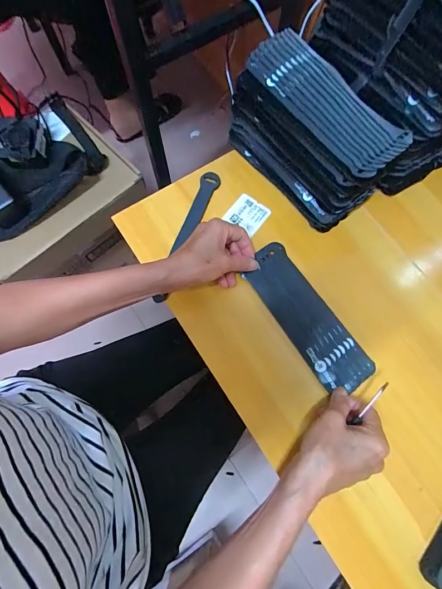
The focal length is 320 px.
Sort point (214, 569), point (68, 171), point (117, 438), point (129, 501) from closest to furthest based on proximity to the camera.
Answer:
point (214, 569) < point (129, 501) < point (117, 438) < point (68, 171)

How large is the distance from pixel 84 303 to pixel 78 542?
0.201 metres

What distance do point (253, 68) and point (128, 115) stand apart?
2.570ft

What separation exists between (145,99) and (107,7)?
29.6cm

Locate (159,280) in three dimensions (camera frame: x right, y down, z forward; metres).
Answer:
(-0.065, -0.014, 0.336)

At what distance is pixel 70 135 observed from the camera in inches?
25.59

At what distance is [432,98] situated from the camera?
1.104 ft

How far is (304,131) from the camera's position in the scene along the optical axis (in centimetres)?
36.3

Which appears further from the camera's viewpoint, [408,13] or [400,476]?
[400,476]

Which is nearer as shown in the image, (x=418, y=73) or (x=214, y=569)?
(x=214, y=569)

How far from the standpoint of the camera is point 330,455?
0.279 metres

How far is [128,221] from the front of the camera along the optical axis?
442 millimetres

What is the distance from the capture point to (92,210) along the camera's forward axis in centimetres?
61.2

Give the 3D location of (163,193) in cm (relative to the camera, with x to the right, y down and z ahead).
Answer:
(-8.1, -14.3, 45.0)

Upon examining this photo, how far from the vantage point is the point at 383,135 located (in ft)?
1.149

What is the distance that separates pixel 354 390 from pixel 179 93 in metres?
1.102

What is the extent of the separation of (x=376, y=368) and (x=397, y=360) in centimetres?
2.8

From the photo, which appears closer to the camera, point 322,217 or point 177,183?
point 322,217

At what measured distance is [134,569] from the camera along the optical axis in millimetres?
360

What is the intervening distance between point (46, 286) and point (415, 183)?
1.631 feet

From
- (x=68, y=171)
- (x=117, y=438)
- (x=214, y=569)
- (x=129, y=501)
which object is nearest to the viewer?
(x=214, y=569)

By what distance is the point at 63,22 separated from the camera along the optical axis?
77.7cm

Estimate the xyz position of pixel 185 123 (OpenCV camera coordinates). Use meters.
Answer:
(-0.130, -0.621, 1.153)
